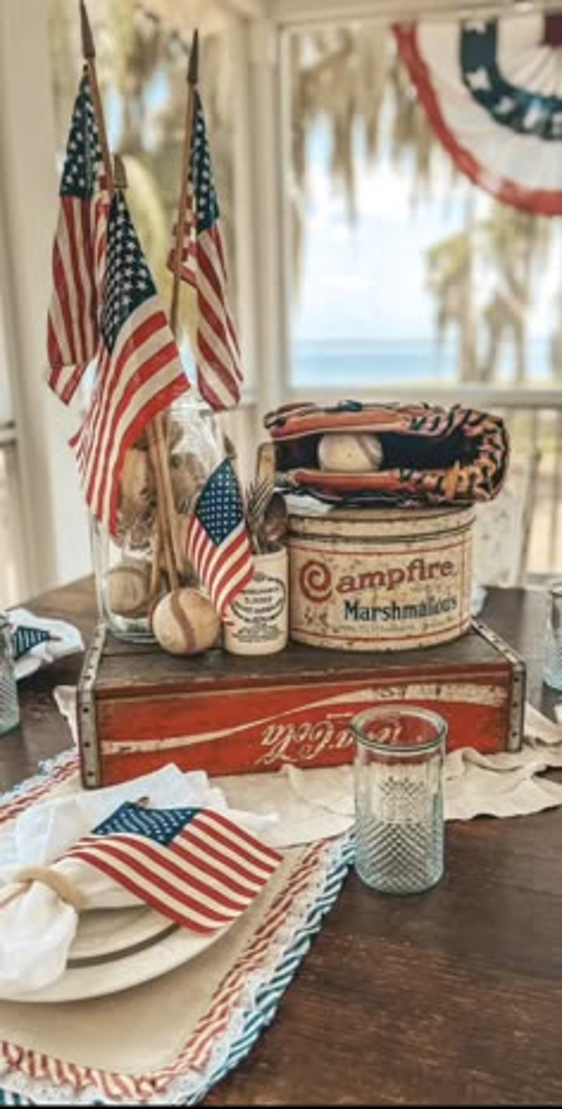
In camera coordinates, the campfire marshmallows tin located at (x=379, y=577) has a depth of one hundred thirty-two centimetres.
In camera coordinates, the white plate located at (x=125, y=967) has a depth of one hundred centimetres.
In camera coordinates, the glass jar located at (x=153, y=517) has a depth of one hundred thirty-six centimetres.
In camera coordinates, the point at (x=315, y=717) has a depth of one hundred thirty-one centimetres.
